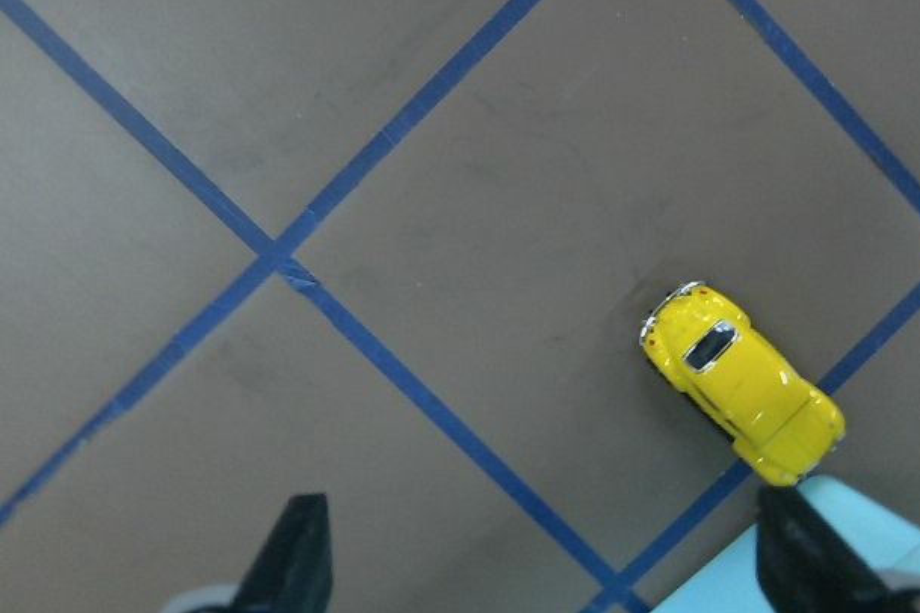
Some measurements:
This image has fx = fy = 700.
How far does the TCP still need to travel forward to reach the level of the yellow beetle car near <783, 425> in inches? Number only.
5.9
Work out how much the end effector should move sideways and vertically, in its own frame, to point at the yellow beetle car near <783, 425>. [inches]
right 4.7; down 1.3
